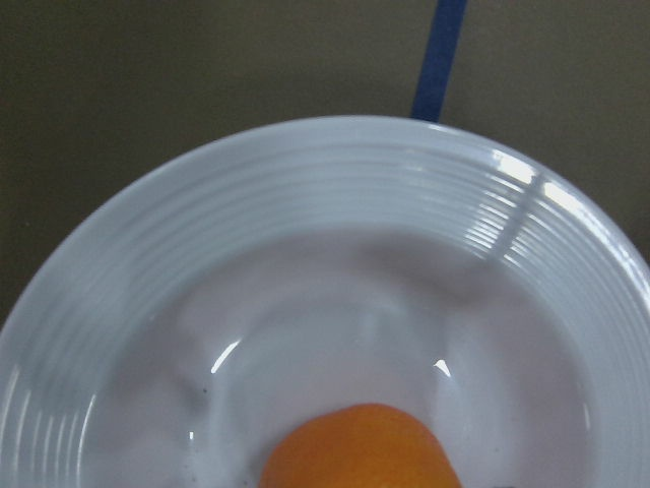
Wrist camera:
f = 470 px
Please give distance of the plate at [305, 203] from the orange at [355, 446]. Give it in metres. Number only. 0.072
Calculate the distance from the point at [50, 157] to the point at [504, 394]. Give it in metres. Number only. 0.170
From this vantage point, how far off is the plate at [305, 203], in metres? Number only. 0.131
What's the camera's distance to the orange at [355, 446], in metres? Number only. 0.137
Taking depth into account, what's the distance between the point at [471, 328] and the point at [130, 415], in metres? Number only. 0.111
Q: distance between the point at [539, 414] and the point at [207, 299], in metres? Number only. 0.116
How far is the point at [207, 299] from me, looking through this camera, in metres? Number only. 0.140
